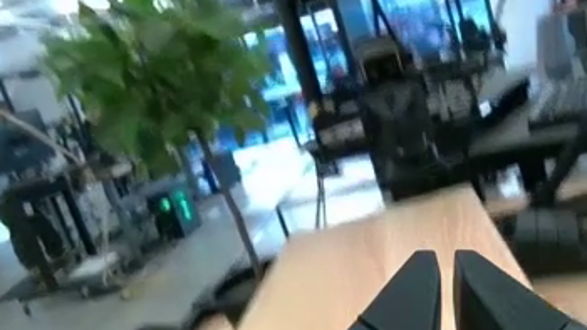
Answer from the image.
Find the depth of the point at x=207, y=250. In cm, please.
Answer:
408.1 cm or so.
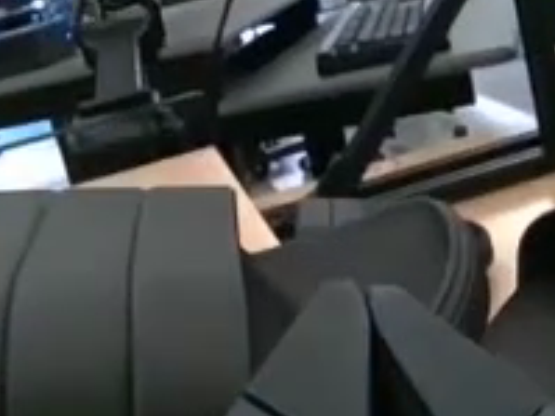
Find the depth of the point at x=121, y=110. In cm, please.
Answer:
72.3 cm or so.
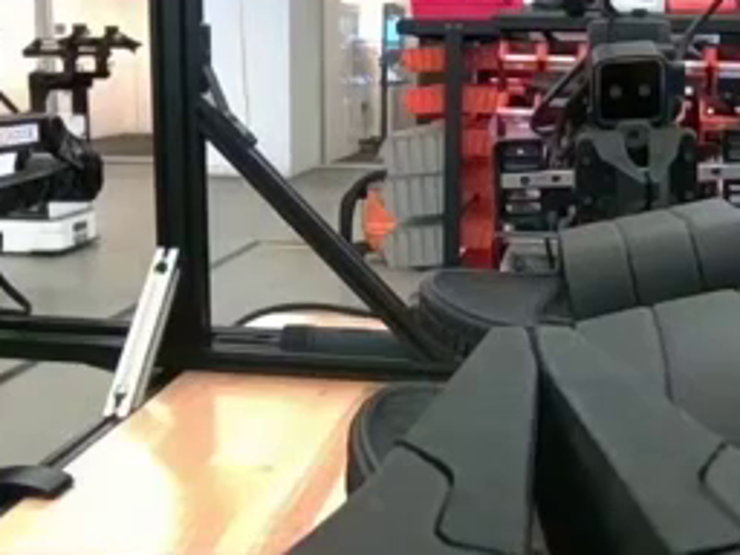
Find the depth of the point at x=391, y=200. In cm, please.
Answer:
278.4 cm or so.
